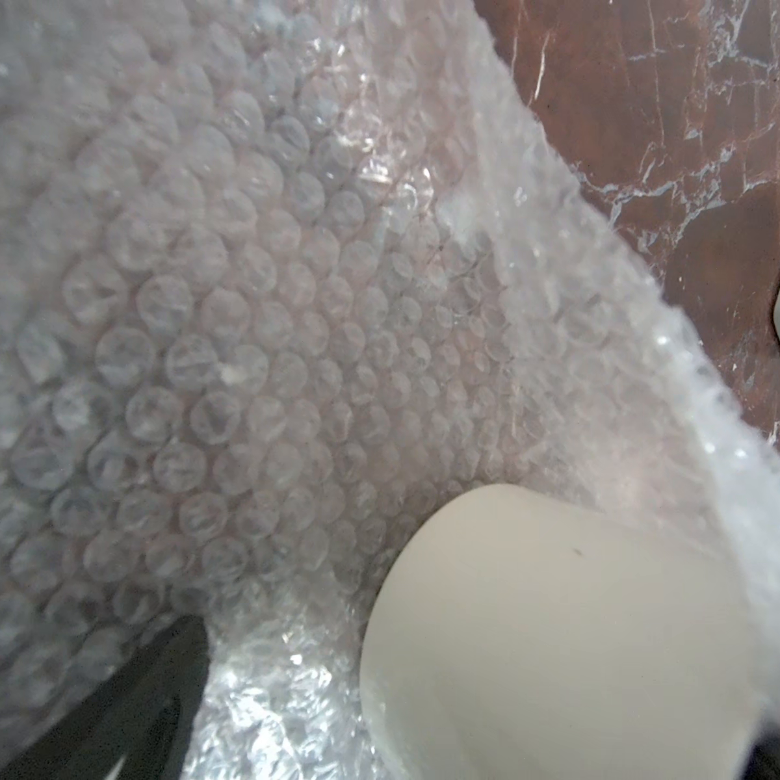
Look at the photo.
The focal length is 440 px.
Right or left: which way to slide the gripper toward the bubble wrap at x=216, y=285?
left

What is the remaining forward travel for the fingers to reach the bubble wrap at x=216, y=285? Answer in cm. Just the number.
2.8

